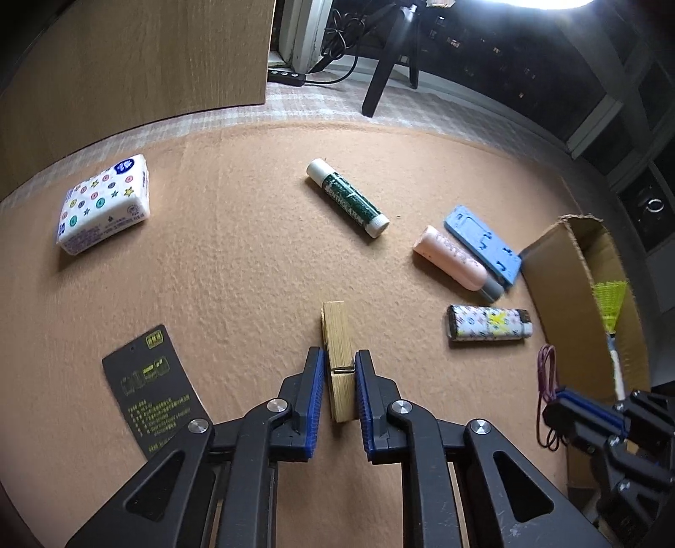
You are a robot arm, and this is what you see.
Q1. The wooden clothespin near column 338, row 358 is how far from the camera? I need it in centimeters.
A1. I'd say 11.8 cm.

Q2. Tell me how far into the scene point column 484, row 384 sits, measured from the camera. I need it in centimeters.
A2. It's 14.3 cm away.

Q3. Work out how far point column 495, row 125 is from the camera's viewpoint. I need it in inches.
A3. Looks like 13.8 in.

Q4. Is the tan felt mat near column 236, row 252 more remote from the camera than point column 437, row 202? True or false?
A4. False

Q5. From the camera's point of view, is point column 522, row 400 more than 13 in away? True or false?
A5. False

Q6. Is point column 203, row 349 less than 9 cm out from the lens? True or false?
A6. False

